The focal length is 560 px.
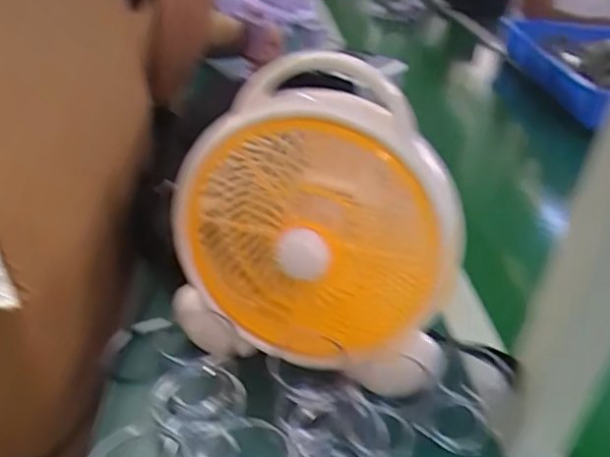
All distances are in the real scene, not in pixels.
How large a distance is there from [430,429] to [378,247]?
6.62 inches

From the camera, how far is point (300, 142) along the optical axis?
0.493 metres

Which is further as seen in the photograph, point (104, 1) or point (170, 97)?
point (170, 97)

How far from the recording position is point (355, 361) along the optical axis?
442 mm

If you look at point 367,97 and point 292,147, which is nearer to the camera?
point 367,97

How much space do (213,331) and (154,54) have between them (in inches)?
35.11

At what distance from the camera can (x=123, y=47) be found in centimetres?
68.3

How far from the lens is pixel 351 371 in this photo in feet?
1.463

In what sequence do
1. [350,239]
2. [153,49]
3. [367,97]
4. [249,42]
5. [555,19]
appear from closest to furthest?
[367,97]
[350,239]
[249,42]
[153,49]
[555,19]

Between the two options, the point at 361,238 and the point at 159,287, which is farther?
the point at 159,287

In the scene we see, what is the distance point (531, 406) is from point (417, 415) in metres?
0.086

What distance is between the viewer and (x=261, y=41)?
956 millimetres

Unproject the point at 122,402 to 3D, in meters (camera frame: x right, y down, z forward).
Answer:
(-0.149, 0.142, 0.465)

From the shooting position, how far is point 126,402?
463mm

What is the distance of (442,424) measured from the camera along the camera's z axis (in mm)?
438

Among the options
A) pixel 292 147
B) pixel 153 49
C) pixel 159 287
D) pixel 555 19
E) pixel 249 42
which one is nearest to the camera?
pixel 292 147

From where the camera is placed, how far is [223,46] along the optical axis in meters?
1.049

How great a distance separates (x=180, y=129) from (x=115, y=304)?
72.5 centimetres

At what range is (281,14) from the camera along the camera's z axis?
145.9 centimetres

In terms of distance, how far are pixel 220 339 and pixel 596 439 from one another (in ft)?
2.077

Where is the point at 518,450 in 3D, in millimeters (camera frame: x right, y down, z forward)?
(160, 167, 418)

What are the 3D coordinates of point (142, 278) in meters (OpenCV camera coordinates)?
(-0.179, 0.055, 0.625)

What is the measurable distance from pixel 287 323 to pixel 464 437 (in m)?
0.160
